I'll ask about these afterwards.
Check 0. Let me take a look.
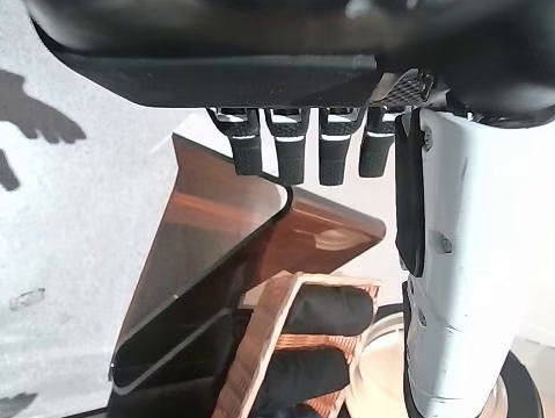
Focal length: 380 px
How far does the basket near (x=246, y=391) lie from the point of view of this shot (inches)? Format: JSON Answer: {"result_in": 16.3}
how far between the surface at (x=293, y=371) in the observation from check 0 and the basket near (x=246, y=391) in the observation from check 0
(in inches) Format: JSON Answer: {"result_in": 3.0}
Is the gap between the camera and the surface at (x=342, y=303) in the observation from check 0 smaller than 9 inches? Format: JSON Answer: {"result": false}
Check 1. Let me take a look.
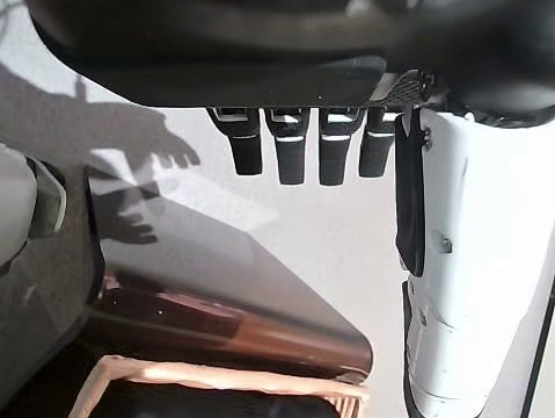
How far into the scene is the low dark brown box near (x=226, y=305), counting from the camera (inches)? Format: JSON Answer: {"result_in": 11.1}
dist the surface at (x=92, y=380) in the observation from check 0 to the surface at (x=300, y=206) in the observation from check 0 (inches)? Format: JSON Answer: {"result_in": 16.6}
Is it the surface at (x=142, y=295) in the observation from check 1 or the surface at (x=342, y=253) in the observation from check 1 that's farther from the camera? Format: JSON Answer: {"result": "surface at (x=342, y=253) in the observation from check 1"}
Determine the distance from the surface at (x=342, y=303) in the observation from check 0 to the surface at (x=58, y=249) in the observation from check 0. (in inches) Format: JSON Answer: {"result_in": 15.6}
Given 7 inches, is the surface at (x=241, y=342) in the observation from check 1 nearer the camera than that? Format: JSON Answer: {"result": false}
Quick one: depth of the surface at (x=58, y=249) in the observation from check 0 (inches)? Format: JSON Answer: {"result_in": 21.7}
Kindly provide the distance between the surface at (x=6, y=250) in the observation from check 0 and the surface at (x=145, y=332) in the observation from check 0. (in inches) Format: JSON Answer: {"result_in": 8.2}
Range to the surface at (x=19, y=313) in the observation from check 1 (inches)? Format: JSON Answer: {"result_in": 20.9}
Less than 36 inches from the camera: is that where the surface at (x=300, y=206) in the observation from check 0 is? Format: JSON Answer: {"result": true}
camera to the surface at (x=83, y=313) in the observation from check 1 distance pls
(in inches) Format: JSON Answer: {"result_in": 8.8}
